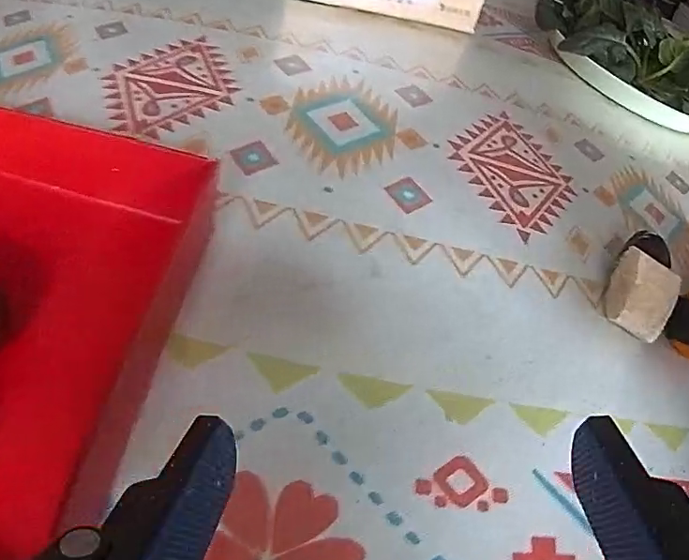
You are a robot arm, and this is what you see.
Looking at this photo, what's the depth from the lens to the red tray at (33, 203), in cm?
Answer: 20.3 cm
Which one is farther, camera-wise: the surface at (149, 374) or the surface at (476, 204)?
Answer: The surface at (476, 204)
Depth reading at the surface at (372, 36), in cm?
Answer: 35.6 cm
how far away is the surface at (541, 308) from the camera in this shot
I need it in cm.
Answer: 22.9 cm
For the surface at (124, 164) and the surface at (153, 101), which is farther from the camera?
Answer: The surface at (153, 101)
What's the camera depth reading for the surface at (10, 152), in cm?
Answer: 19.8 cm
